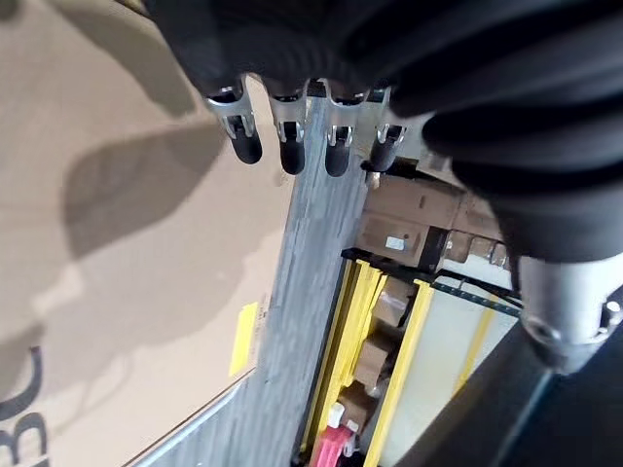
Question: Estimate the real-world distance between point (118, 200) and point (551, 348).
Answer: About 267 millimetres.

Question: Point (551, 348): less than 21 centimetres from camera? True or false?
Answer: True.

